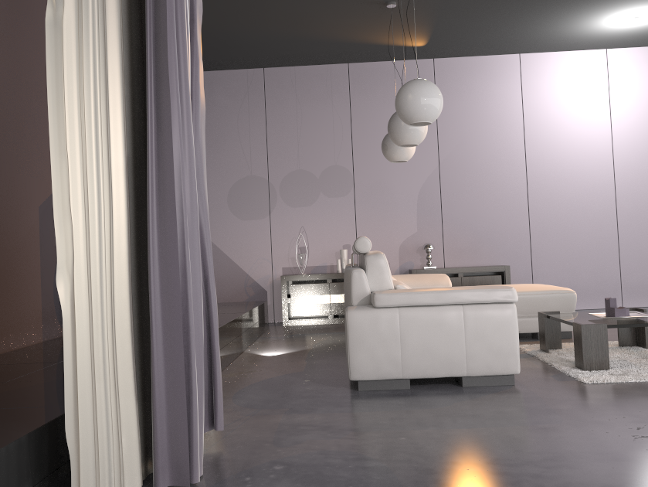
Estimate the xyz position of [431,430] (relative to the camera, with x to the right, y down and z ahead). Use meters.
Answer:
(0.45, 0.78, 2.87)

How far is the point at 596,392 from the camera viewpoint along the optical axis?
346cm

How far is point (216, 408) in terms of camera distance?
278 cm

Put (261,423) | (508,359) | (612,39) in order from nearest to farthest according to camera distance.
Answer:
(261,423), (508,359), (612,39)

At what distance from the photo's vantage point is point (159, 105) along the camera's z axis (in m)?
2.25

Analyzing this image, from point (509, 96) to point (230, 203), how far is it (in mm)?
3486

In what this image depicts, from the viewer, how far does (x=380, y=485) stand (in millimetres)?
2214

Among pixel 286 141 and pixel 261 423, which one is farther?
pixel 286 141

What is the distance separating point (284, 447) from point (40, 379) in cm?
103

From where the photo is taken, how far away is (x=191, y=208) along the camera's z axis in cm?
243

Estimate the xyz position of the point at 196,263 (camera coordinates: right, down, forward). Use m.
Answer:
(-0.45, 0.07, 2.42)

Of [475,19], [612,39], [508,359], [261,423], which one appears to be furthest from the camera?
[612,39]

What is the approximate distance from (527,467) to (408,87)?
8.54 feet

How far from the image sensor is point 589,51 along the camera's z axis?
791 cm

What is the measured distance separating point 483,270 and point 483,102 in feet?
6.52

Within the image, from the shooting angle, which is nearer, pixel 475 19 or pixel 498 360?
pixel 498 360

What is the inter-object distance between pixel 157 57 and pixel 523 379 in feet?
8.88

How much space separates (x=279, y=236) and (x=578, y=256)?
3.46 m

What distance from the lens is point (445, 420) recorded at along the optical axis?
3.02 metres

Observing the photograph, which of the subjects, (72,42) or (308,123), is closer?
(72,42)

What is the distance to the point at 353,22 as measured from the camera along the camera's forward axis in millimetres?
6612

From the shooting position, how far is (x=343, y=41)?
7176 millimetres

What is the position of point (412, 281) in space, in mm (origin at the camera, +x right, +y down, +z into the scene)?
(801, 344, 6177)
